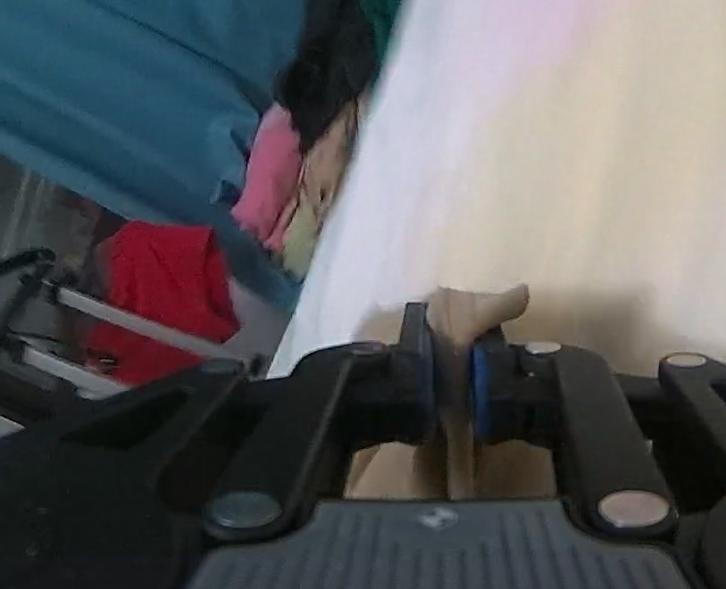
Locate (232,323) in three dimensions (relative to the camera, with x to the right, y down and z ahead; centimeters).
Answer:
(-25.4, 6.1, 128.4)

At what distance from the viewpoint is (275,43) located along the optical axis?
141.6 cm

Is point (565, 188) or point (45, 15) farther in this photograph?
point (45, 15)

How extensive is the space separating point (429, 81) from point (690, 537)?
1.062ft

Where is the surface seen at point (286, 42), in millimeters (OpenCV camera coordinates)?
(-183, -562, 1419)

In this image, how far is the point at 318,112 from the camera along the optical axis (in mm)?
1158

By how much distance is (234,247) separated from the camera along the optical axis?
133.6 cm

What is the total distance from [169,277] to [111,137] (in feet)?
1.27

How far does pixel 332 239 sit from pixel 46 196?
56.45 inches

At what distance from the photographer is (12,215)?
1613 millimetres

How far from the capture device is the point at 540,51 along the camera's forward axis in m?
0.25

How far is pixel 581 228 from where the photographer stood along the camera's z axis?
7.66 inches

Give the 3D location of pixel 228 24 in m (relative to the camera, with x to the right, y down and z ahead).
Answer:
(-0.316, -0.593, 1.386)

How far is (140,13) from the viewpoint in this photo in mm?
1344

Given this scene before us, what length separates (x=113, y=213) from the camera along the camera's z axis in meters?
1.53

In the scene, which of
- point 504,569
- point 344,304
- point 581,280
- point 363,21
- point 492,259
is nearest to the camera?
point 504,569

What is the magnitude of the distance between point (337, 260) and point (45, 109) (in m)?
1.23

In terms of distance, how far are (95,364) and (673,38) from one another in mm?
1103

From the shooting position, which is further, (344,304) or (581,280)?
(344,304)

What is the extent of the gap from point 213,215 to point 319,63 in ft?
1.49

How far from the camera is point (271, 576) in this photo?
0.184ft

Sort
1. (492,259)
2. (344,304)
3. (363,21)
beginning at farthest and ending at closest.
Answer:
(363,21)
(344,304)
(492,259)

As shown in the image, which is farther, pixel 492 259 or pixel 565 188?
pixel 492 259
